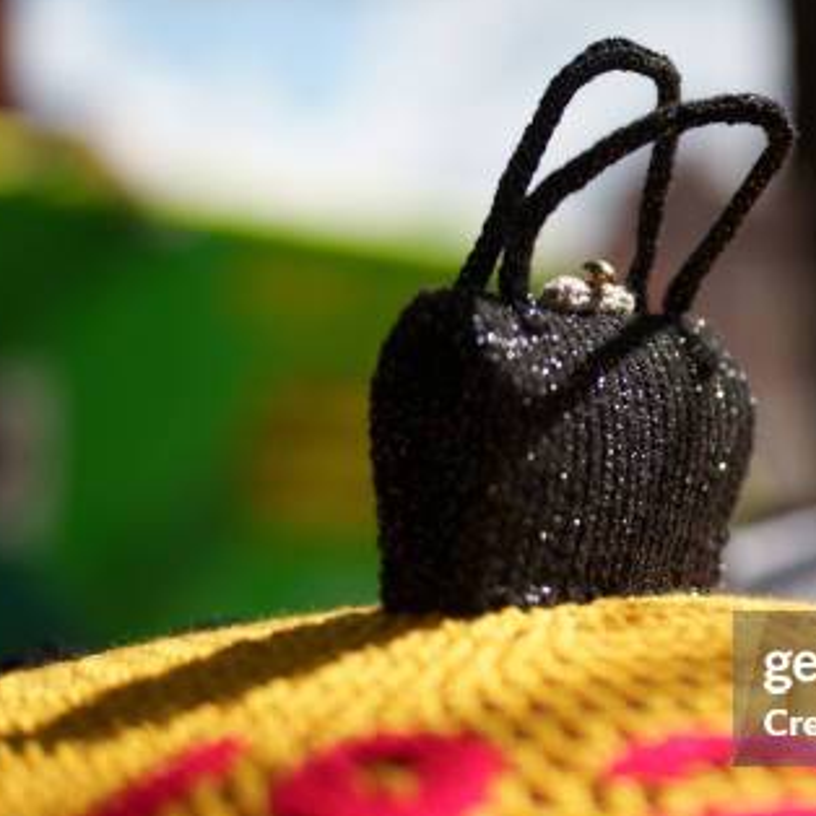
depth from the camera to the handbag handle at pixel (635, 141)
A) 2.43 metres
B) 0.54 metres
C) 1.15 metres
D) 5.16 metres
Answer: B) 0.54 metres
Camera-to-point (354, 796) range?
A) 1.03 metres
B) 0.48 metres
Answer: B) 0.48 metres
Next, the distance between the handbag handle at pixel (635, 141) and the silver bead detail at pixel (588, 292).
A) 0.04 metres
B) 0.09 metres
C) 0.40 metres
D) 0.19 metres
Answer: A) 0.04 metres
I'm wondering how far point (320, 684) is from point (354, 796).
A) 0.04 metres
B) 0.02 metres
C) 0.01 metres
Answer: A) 0.04 metres
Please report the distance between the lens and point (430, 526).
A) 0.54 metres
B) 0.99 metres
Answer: A) 0.54 metres
